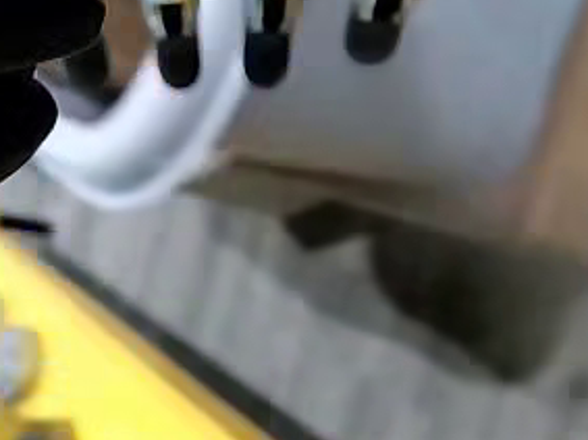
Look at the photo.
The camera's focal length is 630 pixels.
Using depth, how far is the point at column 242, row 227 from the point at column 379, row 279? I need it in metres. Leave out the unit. 0.230
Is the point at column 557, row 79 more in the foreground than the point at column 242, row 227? yes
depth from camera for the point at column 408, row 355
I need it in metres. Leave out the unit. 0.702
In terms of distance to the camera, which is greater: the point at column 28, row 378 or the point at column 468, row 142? point at column 28, row 378
